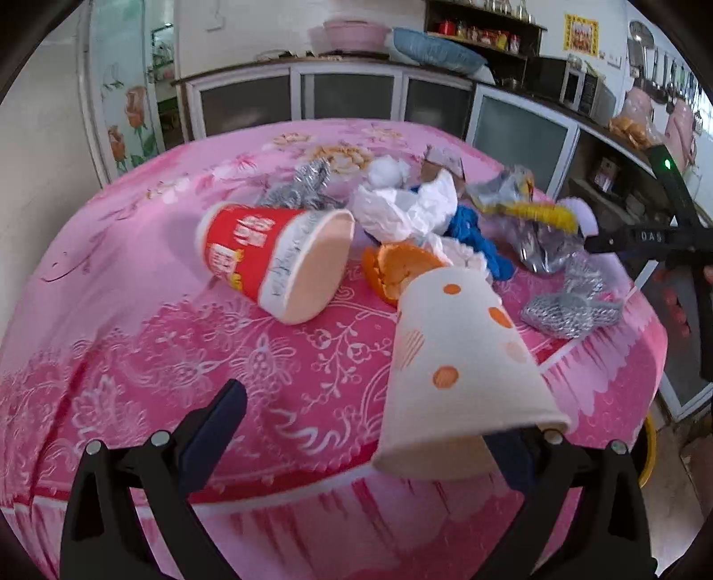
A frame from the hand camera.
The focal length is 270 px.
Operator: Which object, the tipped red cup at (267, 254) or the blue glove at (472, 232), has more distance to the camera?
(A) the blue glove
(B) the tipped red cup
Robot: (A) the blue glove
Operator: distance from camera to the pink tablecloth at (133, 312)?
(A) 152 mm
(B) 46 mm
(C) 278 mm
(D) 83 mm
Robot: (A) 152 mm
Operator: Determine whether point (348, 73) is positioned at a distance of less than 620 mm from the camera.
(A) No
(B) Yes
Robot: (A) No
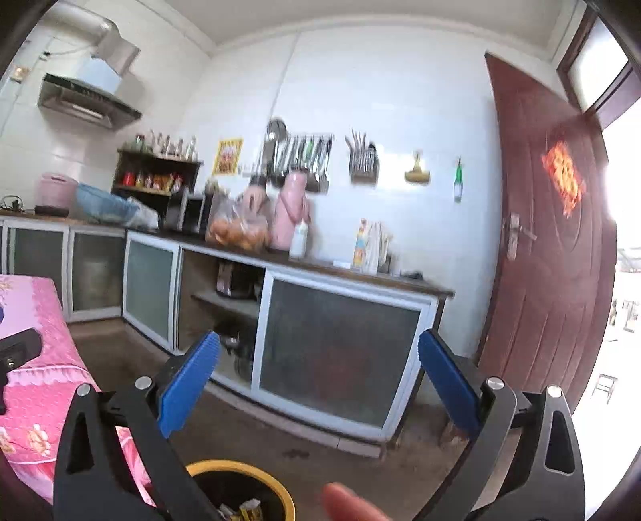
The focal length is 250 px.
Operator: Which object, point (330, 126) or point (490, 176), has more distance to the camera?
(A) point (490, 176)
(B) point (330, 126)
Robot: (B) point (330, 126)
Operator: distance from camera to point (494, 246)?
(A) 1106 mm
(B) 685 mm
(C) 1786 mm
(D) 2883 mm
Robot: (A) 1106 mm
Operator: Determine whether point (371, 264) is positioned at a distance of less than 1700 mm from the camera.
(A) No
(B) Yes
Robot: (B) Yes
